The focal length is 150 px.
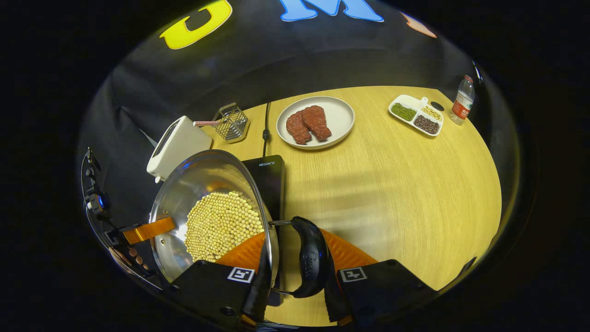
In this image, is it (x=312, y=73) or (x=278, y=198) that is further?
(x=312, y=73)

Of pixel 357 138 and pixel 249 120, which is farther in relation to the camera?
pixel 249 120

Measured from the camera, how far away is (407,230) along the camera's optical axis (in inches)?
7.36

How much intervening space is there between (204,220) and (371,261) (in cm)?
25.0

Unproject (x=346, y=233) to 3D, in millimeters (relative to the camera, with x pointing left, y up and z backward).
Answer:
(-88, -127, -227)

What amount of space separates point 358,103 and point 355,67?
17.7 cm

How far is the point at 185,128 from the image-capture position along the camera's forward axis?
34.8cm

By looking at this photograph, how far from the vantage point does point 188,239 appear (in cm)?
19.4

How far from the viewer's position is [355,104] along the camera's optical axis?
38.6 cm

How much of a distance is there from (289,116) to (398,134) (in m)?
0.299

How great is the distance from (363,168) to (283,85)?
42.4cm

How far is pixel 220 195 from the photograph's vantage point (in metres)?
0.220

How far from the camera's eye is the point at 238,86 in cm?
43.9

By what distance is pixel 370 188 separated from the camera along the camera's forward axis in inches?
10.01

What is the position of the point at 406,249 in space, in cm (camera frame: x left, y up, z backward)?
(-19.4, -15.8, -16.8)

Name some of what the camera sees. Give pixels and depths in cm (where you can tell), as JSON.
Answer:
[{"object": "pot", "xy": [193, 184], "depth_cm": 21.8}, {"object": "water bottle", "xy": [462, 101]}, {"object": "plate", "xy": [341, 115], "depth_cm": 36.5}]

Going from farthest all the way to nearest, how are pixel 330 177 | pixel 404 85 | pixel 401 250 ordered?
pixel 404 85 → pixel 330 177 → pixel 401 250

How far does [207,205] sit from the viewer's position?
0.220 meters
